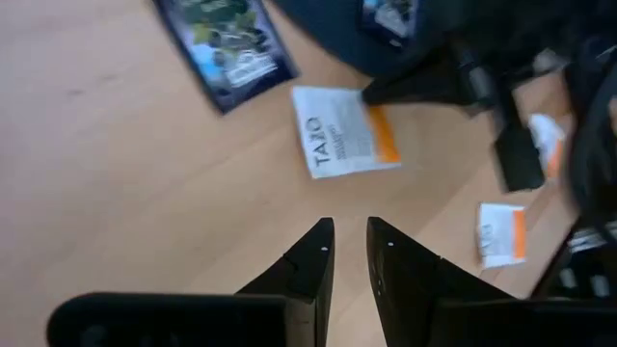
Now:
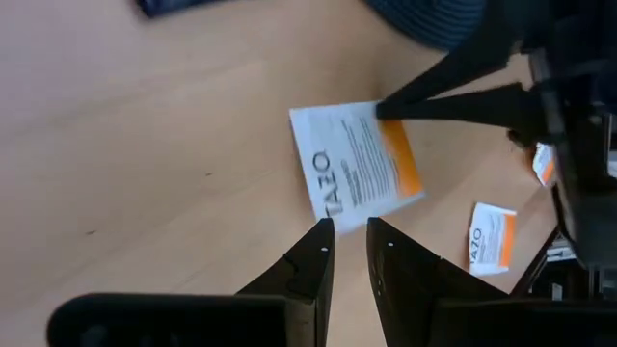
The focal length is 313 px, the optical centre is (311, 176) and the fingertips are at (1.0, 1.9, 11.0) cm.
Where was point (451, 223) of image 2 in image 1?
[458, 222]
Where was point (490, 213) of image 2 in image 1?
[496, 211]
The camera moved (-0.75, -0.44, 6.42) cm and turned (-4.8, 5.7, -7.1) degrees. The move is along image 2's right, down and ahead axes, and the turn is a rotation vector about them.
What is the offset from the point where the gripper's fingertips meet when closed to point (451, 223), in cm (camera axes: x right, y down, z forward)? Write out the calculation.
Match in image 1: (458, 222)
Lens distortion: small
Without the rotation = (458, 222) rotated by (4.8, -5.7, 7.1) degrees = (416, 209)
Shift in x = 416 − 451 = -35 px
Pixels from centre = 416 − 311 = 105 px
Depth = (focal length × move right − pixels from centre × move ahead) / shift = (313 × (-0.75) − 105 × 6.42) / (-35) = (-234.75 − 674.1) / (-35) = -908.85 / (-35) = 26.0 cm
Right of the camera = (x − centre x) × depth / focal length = (451 − 311) × 26.0 / 313 = 11.6 cm
Down from the camera = (y − centre y) × depth / focal length = (223 − 176) × 26.0 / 313 = 3.9 cm
From the fingertips = (right, down, depth) − fingertips = (11.6, 3.9, 26.0) − (1.0, 1.9, 11.0) = (10.6, 2.0, 15.0) cm
If I closed now, would that point be between the fingertips? no
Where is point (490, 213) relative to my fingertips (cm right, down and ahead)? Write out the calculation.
Match in image 1: (496, 211)
Lens distortion: small
Without the rotation = (496, 211) rotated by (4.8, -5.7, 7.1) degrees = (451, 203)
Shift in x = 451 − 490 = -39 px
Pixels from centre = 451 − 311 = 140 px
Depth = (focal length × move right − pixels from centre × move ahead) / shift = (313 × (-0.75) − 140 × 6.42) / (-39) = (-234.75 − 898.8) / (-39) = -1133.55 / (-39) = 29.1 cm
Right of the camera = (x − centre x) × depth / focal length = (490 − 311) × 29.1 / 313 = 16.6 cm
Down from the camera = (y − centre y) × depth / focal length = (213 − 176) × 29.1 / 313 = 3.4 cm
From the fingertips = (right, down, depth) − fingertips = (16.6, 3.4, 29.1) − (1.0, 1.9, 11.0) = (15.6, 1.5, 18.1) cm
If I closed now, would that point be between the fingertips? no
